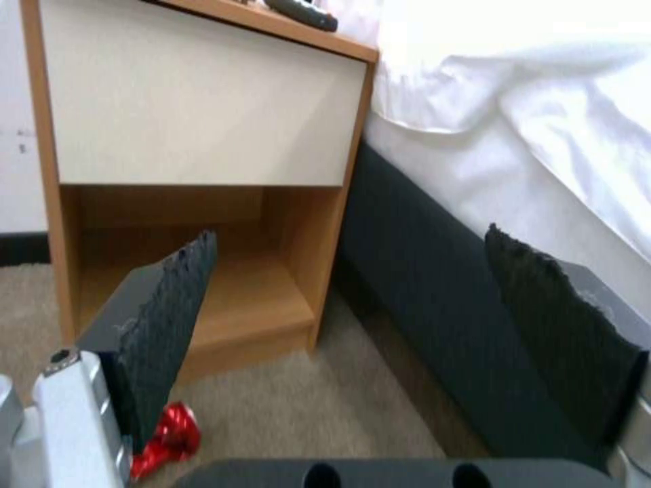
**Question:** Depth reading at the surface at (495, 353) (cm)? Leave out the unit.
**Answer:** 38.2

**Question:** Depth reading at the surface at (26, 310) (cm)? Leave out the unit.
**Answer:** 57.9

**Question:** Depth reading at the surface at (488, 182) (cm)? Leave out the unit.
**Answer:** 35.5

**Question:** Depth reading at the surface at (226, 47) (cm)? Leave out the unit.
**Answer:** 36.1

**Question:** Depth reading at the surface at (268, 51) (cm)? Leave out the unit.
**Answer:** 38.5

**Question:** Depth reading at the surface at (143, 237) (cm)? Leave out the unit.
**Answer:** 68.0

